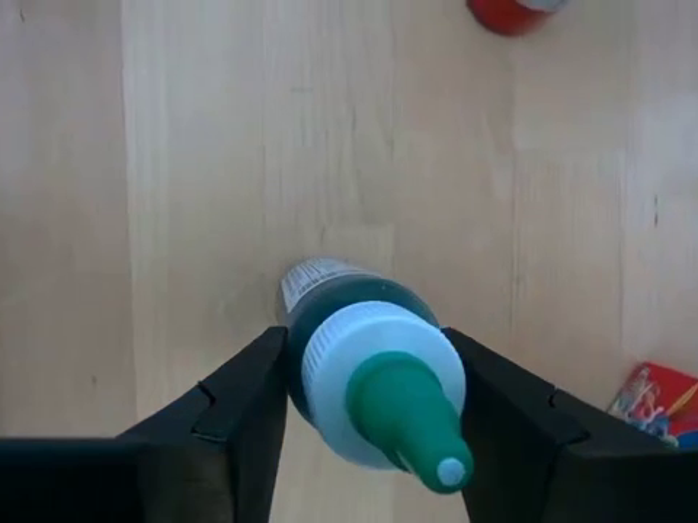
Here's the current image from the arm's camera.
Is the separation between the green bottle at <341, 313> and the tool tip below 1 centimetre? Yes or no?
no

